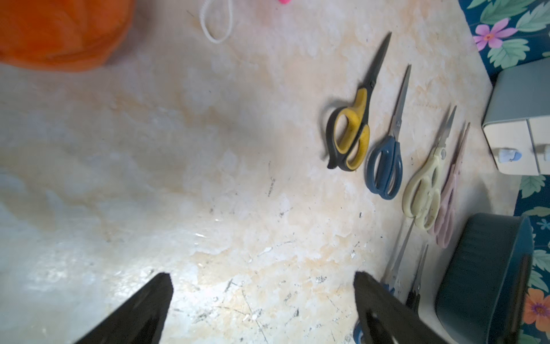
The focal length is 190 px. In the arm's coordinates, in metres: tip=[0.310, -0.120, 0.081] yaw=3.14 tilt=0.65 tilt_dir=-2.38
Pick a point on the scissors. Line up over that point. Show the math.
Scissors: at (358, 130)
Where the gripper would land: (225, 237)
Offset right in the image ≈ 0.140 m
Offset up in the image ≈ 0.088 m
Image right, in the arm's axes = (cos(yaw), sin(yaw)) = (cos(3.14), sin(3.14)) = (-1.000, 0.002)
Image up, in the arm's axes = (-sin(yaw), cos(yaw)) = (-0.002, -1.000)
Move = offset right × image right + offset up × image up = 0.140 × (-1.000, 0.002) + 0.088 × (-0.002, -1.000) = (-0.140, -0.088) m
Goal = tip + move = (0.310, -0.120) + (-0.140, -0.088) = (0.170, -0.208) m
Distance to move = √((-0.140)² + (-0.088)²) = 0.165 m
Lined up before the move (within 0.02 m)? 0.165 ≥ 0.02, so no
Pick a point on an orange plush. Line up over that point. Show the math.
Orange plush: at (56, 35)
Where the gripper would land: (225, 237)
Offset right in the image ≈ -0.079 m
Offset up in the image ≈ 0.102 m
Image right, in the arm's axes = (cos(yaw), sin(yaw)) = (cos(3.14), sin(3.14)) = (-1.000, 0.002)
Image up, in the arm's axes = (-sin(yaw), cos(yaw)) = (-0.002, -1.000)
Move = offset right × image right + offset up × image up = -0.079 × (-1.000, 0.002) + 0.102 × (-0.002, -1.000) = (0.079, -0.102) m
Goal = tip + move = (0.310, -0.120) + (0.079, -0.102) = (0.389, -0.222) m
Distance to move = √(0.079² + (-0.102)²) = 0.129 m
Lined up before the move (within 0.02 m)? 0.129 ≥ 0.02, so no
